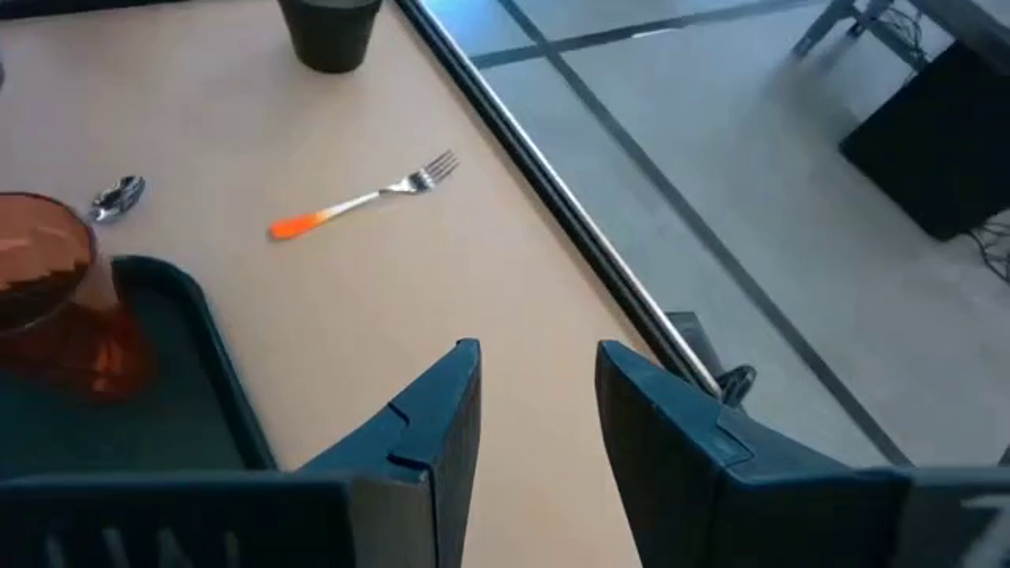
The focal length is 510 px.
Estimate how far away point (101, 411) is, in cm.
38.1
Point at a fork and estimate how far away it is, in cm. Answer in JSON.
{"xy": [430, 175], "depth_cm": 57.3}
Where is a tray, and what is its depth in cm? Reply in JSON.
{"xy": [183, 426], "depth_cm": 38.9}
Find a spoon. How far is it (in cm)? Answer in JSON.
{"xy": [114, 202], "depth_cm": 46.1}
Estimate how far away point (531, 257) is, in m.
0.553
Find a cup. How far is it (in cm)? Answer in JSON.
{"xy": [71, 341], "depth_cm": 28.6}
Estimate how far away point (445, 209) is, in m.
0.556
